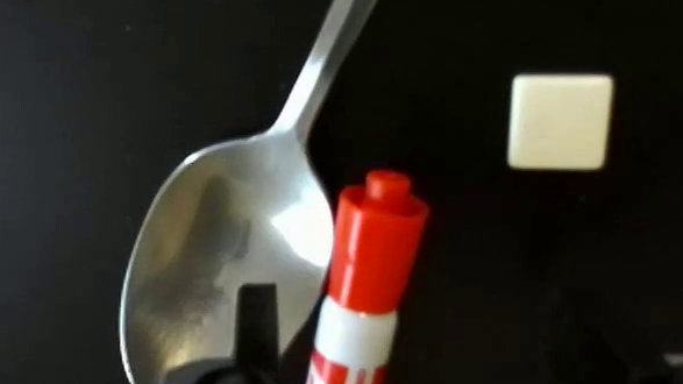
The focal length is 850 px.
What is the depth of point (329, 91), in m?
0.178
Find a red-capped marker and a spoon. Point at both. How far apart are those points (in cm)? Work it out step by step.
Red-capped marker: pixel (381, 212), depth ≈ 17.1 cm
Spoon: pixel (236, 229), depth ≈ 18.5 cm
Offset across the image ≈ 3.0 cm
Depth offset = 18.5 − 17.1 = 1.4 cm
Straight-line distance = √(offset across the image² + depth offset²) = √(3.0² + 1.4²) = 3.3 cm
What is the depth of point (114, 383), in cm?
21.3
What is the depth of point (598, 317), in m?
0.149
